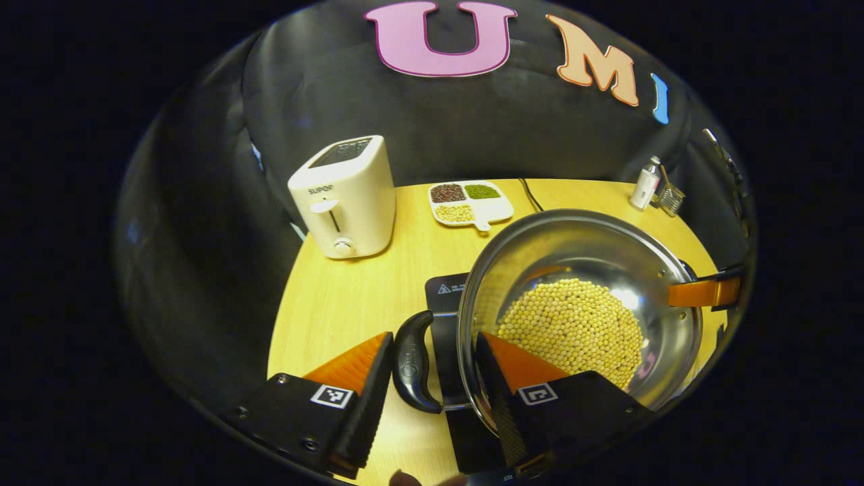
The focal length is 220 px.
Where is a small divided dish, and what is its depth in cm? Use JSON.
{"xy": [469, 201], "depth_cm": 42.2}
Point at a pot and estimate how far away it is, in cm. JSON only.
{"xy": [562, 244], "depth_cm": 19.6}
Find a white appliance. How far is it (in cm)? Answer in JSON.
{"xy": [340, 186], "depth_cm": 24.2}
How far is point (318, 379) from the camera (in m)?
0.07
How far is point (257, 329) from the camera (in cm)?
34.4
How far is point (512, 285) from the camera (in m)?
0.20
